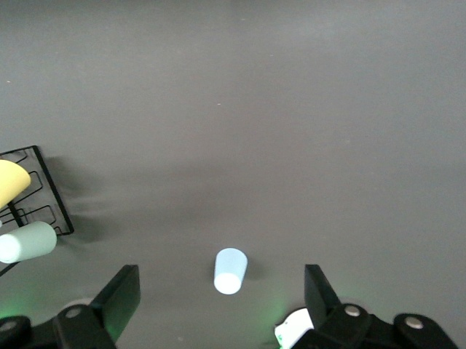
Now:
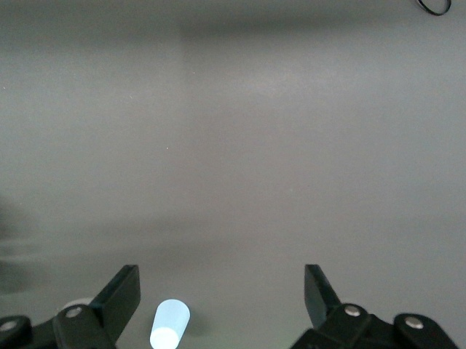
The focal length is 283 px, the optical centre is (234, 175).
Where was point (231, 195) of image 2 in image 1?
[284, 149]
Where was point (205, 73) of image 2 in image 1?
[256, 18]
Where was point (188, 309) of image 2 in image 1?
[245, 256]
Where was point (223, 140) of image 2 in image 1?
[277, 92]
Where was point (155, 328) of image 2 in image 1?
[217, 273]
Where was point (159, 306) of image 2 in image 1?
[218, 254]
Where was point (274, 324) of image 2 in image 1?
[326, 269]
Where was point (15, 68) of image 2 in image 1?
[64, 31]
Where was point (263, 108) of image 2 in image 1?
[319, 54]
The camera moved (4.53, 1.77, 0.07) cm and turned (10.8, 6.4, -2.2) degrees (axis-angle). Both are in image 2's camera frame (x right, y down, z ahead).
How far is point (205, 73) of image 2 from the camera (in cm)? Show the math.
Same point in image 1: (256, 18)
Lens distortion: small
With the camera's turn undone = (256, 18) rotated by (-10.8, -6.4, 2.2) degrees = (228, 83)
Shift in x = 228 − 205 = 23 px
Pixels from centre = 228 − 234 = -6 px
Depth = (focal length × move right − pixels from centre × move ahead) ÷ shift = (283 × 4.53 − (-6) × 0.07) ÷ 23 = (1281.99 − (-0.42)) ÷ 23 = 1282.41 ÷ 23 = 55.8 cm
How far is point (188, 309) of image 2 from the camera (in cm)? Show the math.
Same point in image 1: (245, 256)
Lens distortion: small
With the camera's turn undone = (245, 256) rotated by (-10.8, -6.4, 2.2) degrees = (208, 318)
Shift in x = 208 − 188 = 20 px
Pixels from centre = 208 − 234 = -26 px
Depth = (focal length × move right − pixels from centre × move ahead) ÷ shift = (283 × 4.53 − (-26) × 0.07) ÷ 20 = (1281.99 − (-1.82)) ÷ 20 = 1283.81 ÷ 20 = 64.2 cm
